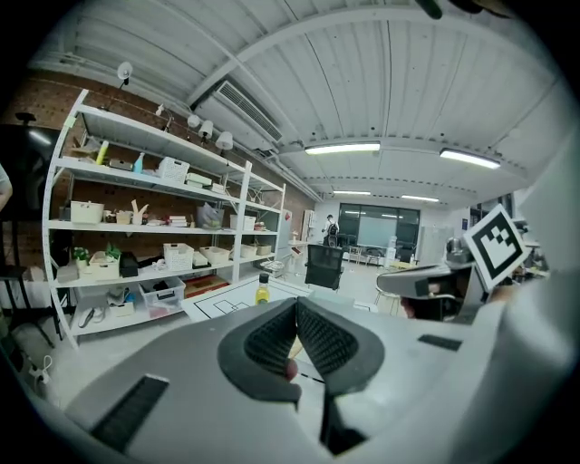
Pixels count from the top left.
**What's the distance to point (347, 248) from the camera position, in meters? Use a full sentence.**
The camera is separated from point (347, 248) by 5.43 m.

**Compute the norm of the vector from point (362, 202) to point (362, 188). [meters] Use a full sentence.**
The straight-line distance between point (362, 202) and point (362, 188) is 0.93 m.

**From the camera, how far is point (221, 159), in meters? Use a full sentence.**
The camera sees point (221, 159) at a depth of 1.42 m.

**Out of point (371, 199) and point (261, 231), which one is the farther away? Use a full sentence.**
For point (371, 199) versus point (261, 231), the deeper object is point (371, 199).

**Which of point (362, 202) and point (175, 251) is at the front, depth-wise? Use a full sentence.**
Of point (362, 202) and point (175, 251), nearest the camera position is point (175, 251).

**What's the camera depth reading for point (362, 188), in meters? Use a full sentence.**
From the lens, point (362, 188) is about 4.60 m away.

